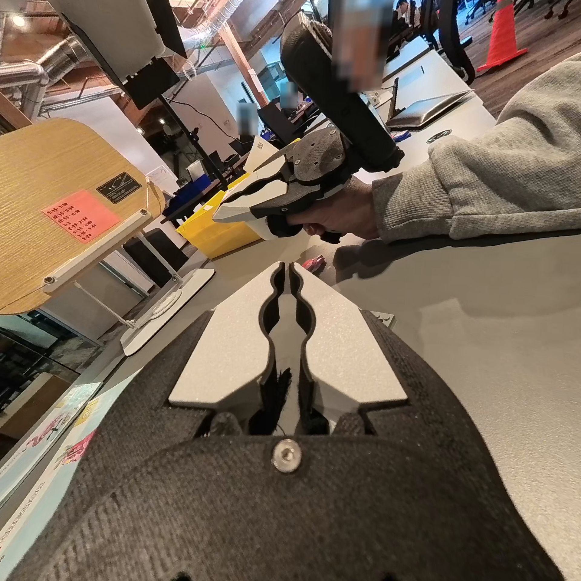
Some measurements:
Prompt: Check: the grey table located at 456,361 nearer than 0.1 m to camera?
Response: Nope.

Prompt: How far away from the viewer does the grey sleeve located at 503,176 sit? (in m) Just the number.
Response: 0.168

Prompt: distance camera point 188,0
(in m) Just the number.
Response: 4.033

Prompt: Where along the depth axis is point 278,244, counting from the camera? (in m) Just the number.
Response: 0.434

Prompt: Please compare point 7,24 and point 400,136 and say which is nearer to the camera.
Response: point 400,136

